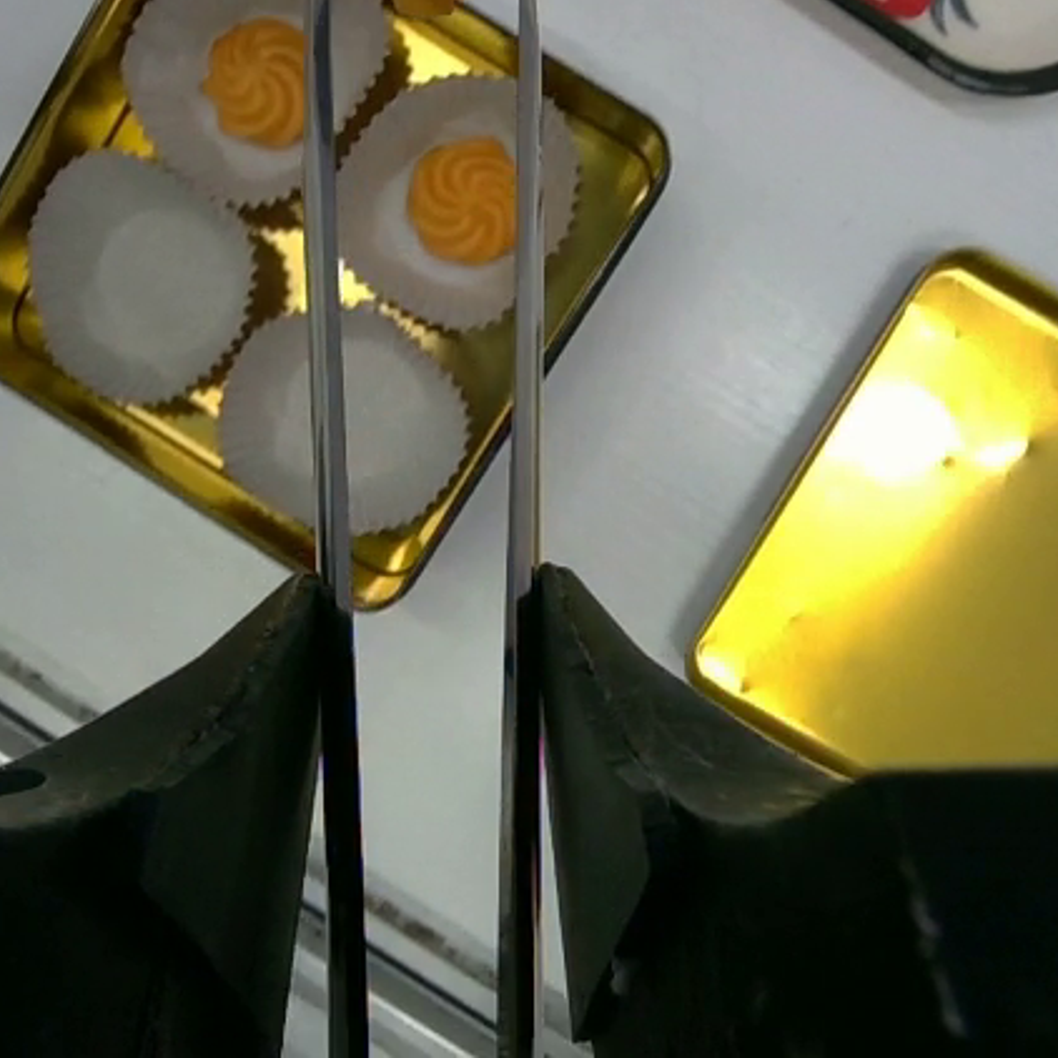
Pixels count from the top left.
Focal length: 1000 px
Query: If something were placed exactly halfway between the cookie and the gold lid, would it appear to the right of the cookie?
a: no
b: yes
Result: b
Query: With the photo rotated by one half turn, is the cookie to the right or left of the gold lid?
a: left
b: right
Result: b
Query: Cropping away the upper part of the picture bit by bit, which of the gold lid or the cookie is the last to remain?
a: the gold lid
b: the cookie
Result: a
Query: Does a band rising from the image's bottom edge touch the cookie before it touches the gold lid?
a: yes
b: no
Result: b
